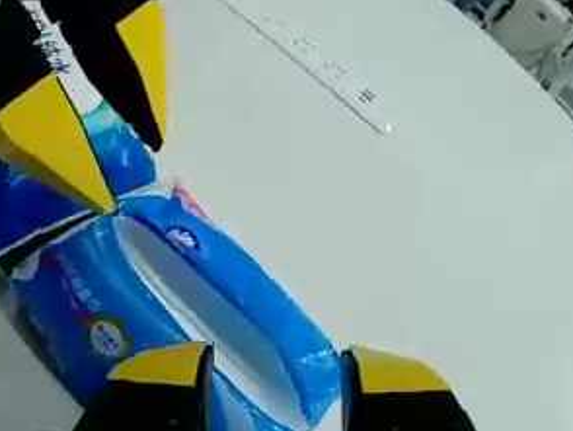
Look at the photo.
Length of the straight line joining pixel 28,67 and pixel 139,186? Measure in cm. roughly 13.0 centimetres
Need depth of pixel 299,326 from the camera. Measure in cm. roughly 17.6 centimetres
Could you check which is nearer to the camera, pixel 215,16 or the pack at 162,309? the pack at 162,309
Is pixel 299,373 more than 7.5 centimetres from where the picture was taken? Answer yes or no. yes
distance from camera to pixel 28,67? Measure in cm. roughly 8.1 centimetres
